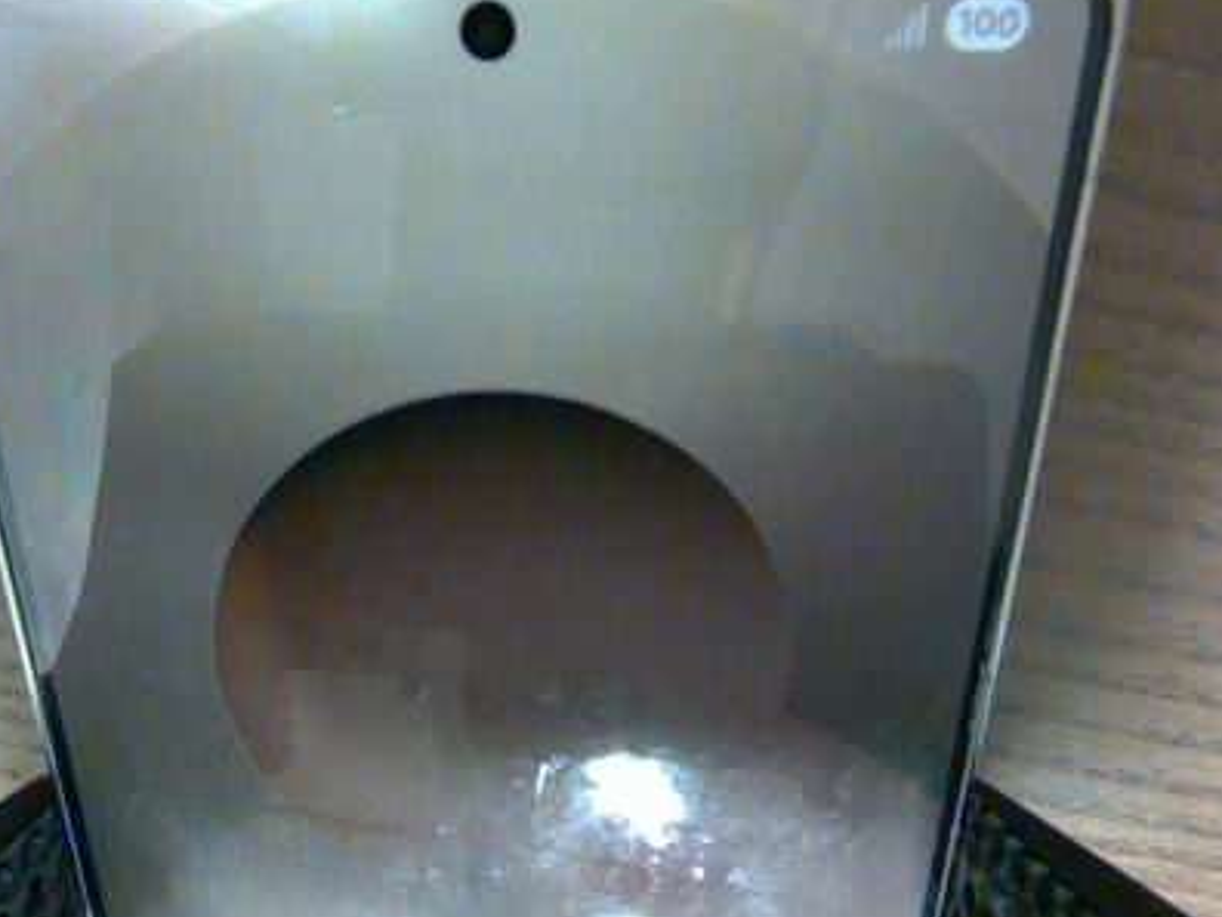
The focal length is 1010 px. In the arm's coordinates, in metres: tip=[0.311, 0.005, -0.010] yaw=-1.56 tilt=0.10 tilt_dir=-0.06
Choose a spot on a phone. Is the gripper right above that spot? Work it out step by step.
Phone: at (501, 257)
Spot straight below the gripper: (503, 840)
Offset right in the image ≈ 0.000 m
Offset up in the image ≈ 0.055 m
Image right, in the arm's axes = (cos(yaw), sin(yaw)) = (cos(-1.56), sin(-1.56)) = (0.011, -1.000)
Image up, in the arm's axes = (-sin(yaw), cos(yaw)) = (1.000, 0.011)
Move = offset right × image right + offset up × image up = 0.000 × (0.011, -1.000) + 0.055 × (1.000, 0.011) = (0.055, 0.001) m
New position = tip + move = (0.311, 0.005) + (0.055, 0.001) = (0.366, 0.006) m
Length of the move = √(0.055² + 0.001²) = 0.055 m
Lined up (within 0.02 m)? 0.055 ≥ 0.02, so no
